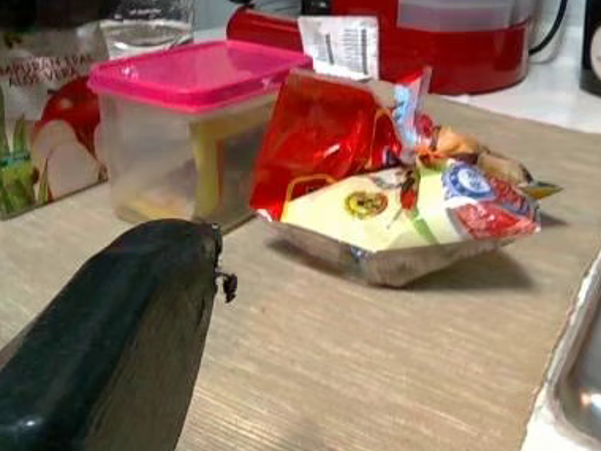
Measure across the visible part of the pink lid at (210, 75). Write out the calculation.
Actual span ~ 8.6 cm
Opposite edges: (113, 95), (306, 56)
Span in the image = sqrt((306 - 113)**2 + (95 - 56)**2) = 197 px
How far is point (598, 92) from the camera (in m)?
0.53
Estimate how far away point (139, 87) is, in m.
0.24
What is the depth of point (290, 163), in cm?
23.7
